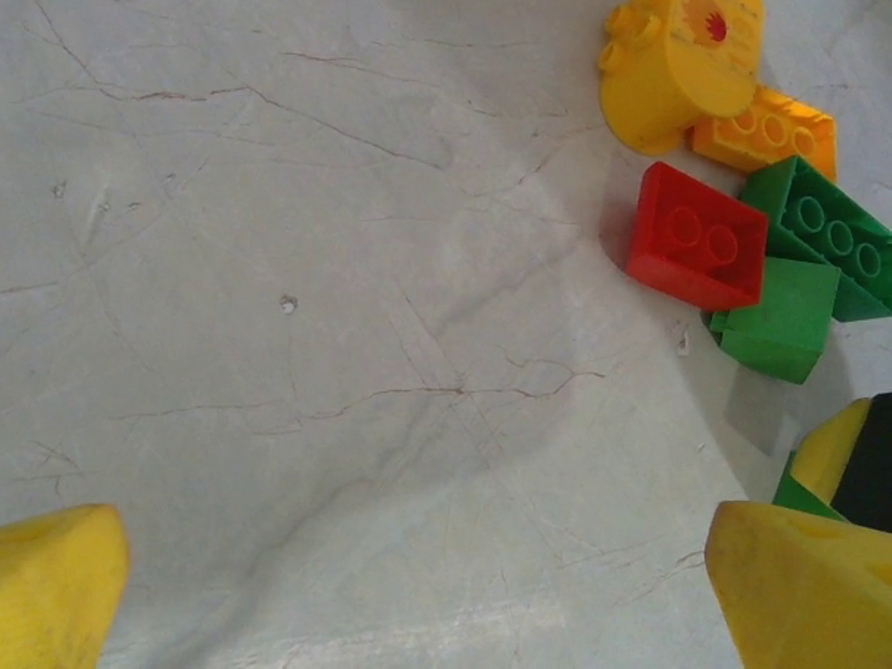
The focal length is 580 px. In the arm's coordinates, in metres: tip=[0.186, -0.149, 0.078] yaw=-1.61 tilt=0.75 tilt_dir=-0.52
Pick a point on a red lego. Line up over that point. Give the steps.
Red lego: at (700, 239)
Where the gripper would land: (319, 497)
Error right in the image ≈ 0.115 m
Error up in the image ≈ 0.075 m
Image right, in the arm's axes = (cos(yaw), sin(yaw)) = (cos(-1.61), sin(-1.61)) = (-0.039, -0.999)
Image up, in the arm's axes = (-sin(yaw), cos(yaw)) = (0.999, -0.039)
Move = error right × image right + error up × image up = 0.115 × (-0.039, -0.999) + 0.075 × (0.999, -0.039) = (0.070, -0.118) m
New position = tip + move = (0.186, -0.149) + (0.070, -0.118) = (0.256, -0.267) m
Length of the move = √(0.070² + (-0.118)²) = 0.137 m
Lined up to begin with (within 0.02 m)? 0.137 ≥ 0.02, so no
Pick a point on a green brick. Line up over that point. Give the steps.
Green brick: at (776, 337)
Where the gripper would land: (319, 497)
Error right in the image ≈ 0.143 m
Error up in the image ≈ 0.045 m
Image right, in the arm's axes = (cos(yaw), sin(yaw)) = (cos(-1.61), sin(-1.61)) = (-0.039, -0.999)
Image up, in the arm's axes = (-sin(yaw), cos(yaw)) = (0.999, -0.039)
Move = error right × image right + error up × image up = 0.143 × (-0.039, -0.999) + 0.045 × (0.999, -0.039) = (0.039, -0.145) m
New position = tip + move = (0.186, -0.149) + (0.039, -0.145) = (0.225, -0.294) m
Length of the move = √(0.039² + (-0.145)²) = 0.150 m
Lined up to begin with (within 0.02 m)? 0.150 ≥ 0.02, so no
